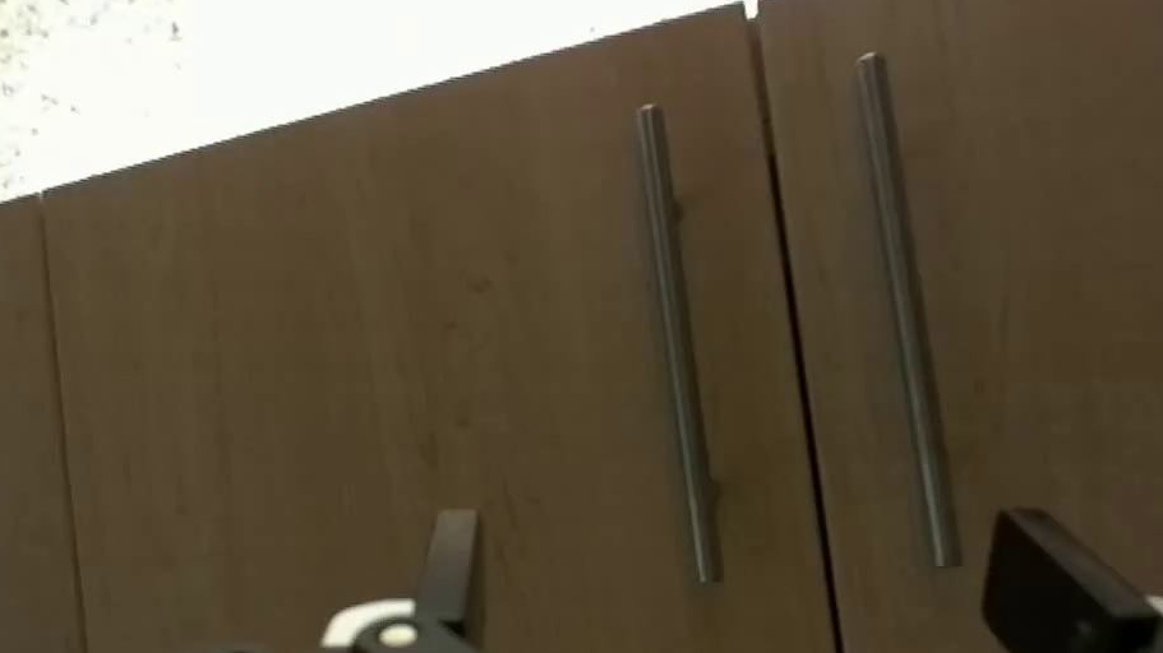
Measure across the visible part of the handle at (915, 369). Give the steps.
Real size ≈ 20.9 cm
Edges: (867, 54), (946, 567)
Size in pixels = sqrt((946 - 867)^2 + (567 - 54)^2) = 519 px
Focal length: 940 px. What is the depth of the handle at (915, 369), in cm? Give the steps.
Distance = focal length * real size / size in pixels = 940 * 20.9 / 519 = 37.9 cm
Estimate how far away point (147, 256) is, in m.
0.51
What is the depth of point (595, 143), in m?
0.43
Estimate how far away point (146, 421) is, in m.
0.51
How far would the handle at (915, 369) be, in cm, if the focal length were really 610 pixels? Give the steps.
Distance = focal length * real size / size in pixels = 610 * 20.9 / 519 = 24.6 cm
